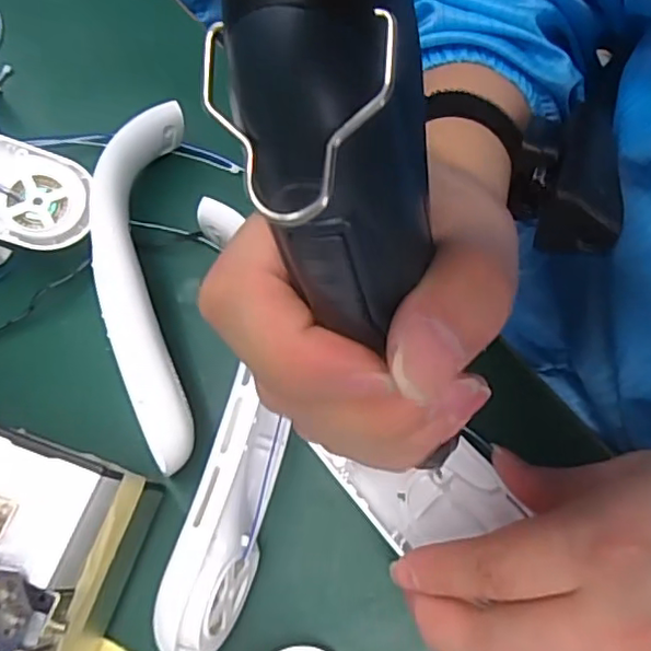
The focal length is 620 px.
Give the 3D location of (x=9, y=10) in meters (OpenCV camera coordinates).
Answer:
(-0.235, -0.239, 0.442)

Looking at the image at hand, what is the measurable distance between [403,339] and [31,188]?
0.886ft

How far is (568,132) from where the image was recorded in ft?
0.831

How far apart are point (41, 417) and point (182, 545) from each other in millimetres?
119

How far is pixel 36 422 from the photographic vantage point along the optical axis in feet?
1.135

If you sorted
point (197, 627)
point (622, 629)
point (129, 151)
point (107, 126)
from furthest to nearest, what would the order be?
point (107, 126)
point (129, 151)
point (197, 627)
point (622, 629)

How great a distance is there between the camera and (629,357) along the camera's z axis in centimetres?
28.8

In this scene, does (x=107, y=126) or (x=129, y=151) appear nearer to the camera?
(x=129, y=151)

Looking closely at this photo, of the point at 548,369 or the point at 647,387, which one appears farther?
the point at 548,369

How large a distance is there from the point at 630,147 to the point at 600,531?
150 millimetres

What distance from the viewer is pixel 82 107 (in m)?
0.416

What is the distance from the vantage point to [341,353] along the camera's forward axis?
14.5 cm

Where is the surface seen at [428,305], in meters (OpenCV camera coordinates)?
(0.023, -0.006, 0.137)

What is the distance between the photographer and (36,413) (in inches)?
13.70

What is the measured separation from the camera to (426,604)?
0.839 ft

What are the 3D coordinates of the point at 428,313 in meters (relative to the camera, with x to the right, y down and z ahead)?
(0.023, -0.005, 0.136)

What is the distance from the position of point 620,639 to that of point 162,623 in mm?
166

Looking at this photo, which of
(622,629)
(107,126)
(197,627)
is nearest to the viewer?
(622,629)

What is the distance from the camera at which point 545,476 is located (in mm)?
262

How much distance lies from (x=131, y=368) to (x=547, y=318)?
0.838 ft

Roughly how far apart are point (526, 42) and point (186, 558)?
0.860 ft

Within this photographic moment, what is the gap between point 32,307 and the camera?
0.359 meters
